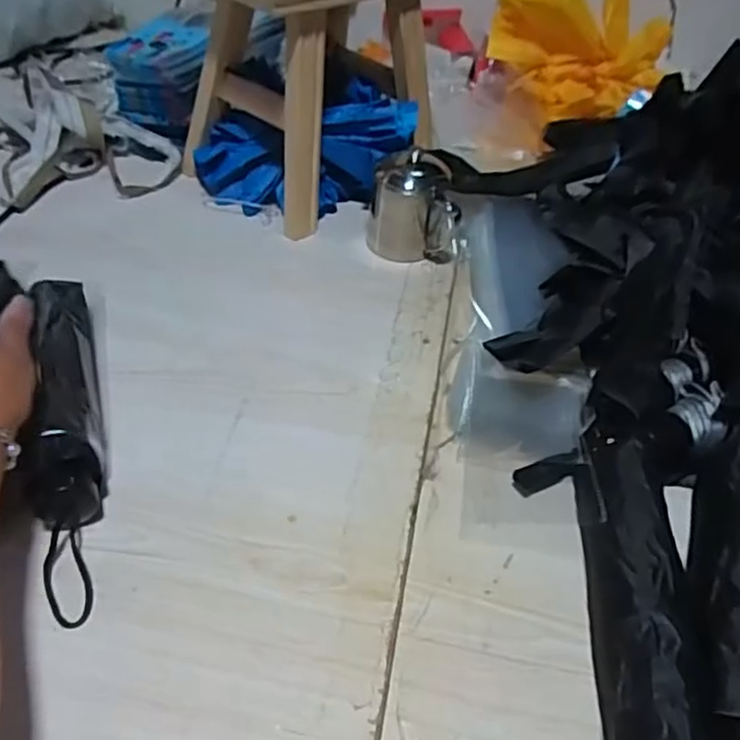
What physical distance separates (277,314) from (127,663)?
0.35 metres

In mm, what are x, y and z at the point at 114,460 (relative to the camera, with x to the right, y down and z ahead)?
(-193, 69, 458)

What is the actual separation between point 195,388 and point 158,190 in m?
0.34

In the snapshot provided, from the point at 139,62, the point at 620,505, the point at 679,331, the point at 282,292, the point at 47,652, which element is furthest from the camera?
the point at 139,62

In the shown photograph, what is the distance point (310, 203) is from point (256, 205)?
0.08 meters

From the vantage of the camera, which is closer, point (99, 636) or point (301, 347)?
point (99, 636)

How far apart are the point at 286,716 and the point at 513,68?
90.1cm

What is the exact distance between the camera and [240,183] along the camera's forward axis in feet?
2.46

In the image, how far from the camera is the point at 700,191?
0.67m

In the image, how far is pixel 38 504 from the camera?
15.75 inches

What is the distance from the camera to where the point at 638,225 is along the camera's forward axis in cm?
61.5

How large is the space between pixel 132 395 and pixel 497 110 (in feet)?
2.31

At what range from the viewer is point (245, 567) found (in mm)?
405

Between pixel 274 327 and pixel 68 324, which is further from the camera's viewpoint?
pixel 274 327

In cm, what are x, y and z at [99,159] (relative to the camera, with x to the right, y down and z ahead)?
(-33.5, -25.6, 79.5)

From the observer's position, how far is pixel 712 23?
1.01m

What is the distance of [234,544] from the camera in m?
0.42

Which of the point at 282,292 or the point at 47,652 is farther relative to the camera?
the point at 282,292

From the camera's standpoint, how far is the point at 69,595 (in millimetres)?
371

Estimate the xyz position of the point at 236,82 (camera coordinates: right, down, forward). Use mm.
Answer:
(-150, -313, 733)

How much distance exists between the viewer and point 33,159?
0.74 meters

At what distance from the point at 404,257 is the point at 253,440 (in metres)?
0.31

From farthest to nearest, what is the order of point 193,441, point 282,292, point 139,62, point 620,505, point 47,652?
1. point 139,62
2. point 282,292
3. point 193,441
4. point 620,505
5. point 47,652
